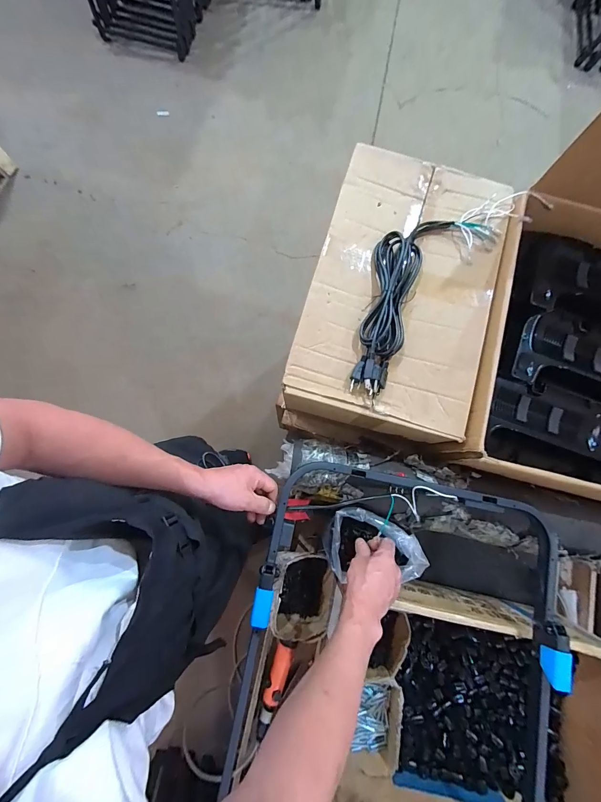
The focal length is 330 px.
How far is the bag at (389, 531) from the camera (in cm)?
65.2
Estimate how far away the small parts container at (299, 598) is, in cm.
72.8
